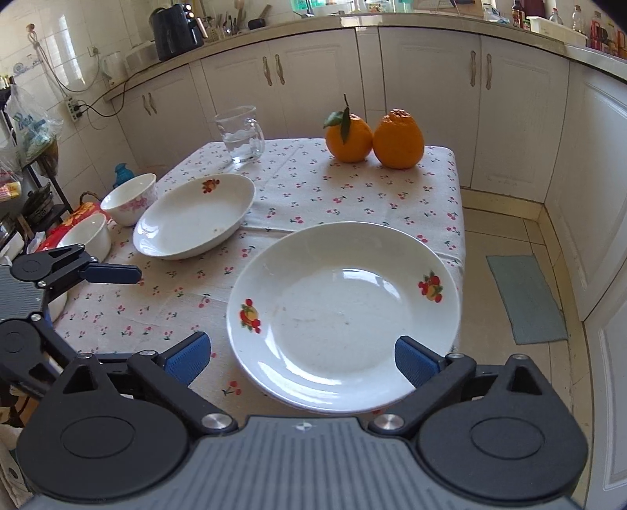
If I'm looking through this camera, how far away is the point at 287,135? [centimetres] 126.3 centimetres
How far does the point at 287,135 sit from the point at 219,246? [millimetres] 1092 millimetres
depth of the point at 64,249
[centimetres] 20.7 centimetres
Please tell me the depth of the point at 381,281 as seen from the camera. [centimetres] 25.7 centimetres
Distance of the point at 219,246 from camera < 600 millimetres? yes
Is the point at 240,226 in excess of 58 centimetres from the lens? no
